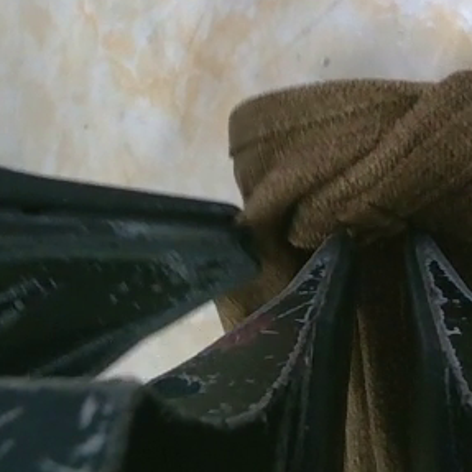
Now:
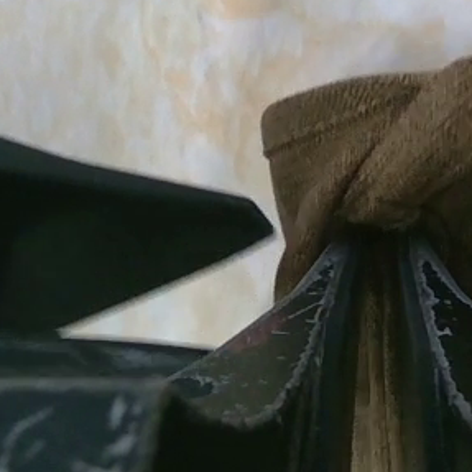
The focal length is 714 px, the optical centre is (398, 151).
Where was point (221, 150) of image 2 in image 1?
[165, 112]
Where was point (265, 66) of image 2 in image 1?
[215, 29]
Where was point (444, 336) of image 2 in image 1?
on the gripper
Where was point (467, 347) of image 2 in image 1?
on the gripper
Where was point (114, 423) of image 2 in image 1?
on the gripper
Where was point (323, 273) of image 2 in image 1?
on the gripper
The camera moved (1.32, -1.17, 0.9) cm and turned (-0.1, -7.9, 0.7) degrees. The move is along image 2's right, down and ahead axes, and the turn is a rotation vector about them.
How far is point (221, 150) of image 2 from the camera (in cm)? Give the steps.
In image 1: (165, 112)
Lens distortion: small
With the camera's turn undone = (165, 112) rotated by (0.1, 7.9, -0.7) degrees = (269, 114)
Parallax in x = 269 − 221 = 48 px
Pixels from centre = 269 − 398 = -129 px
Depth = (focal length × move right − pixels from centre × move ahead) ÷ parallax = (714 × 1.32 − (-129) × 0.9) ÷ 48 = (942.48 − (-116.1)) ÷ 48 = 1058.58 ÷ 48 = 22.1 cm
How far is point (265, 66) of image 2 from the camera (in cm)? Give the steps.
In image 1: (215, 29)
Lens distortion: small
With the camera's turn undone = (215, 29) rotated by (0.1, 7.9, -0.7) degrees = (315, 32)
Parallax in x = 315 − 265 = 50 px
Pixels from centre = 315 − 398 = -83 px
Depth = (focal length × move right − pixels from centre × move ahead) ÷ parallax = (714 × 1.32 − (-83) × 0.9) ÷ 50 = (942.48 − (-74.7)) ÷ 50 = 1017.18 ÷ 50 = 20.3 cm
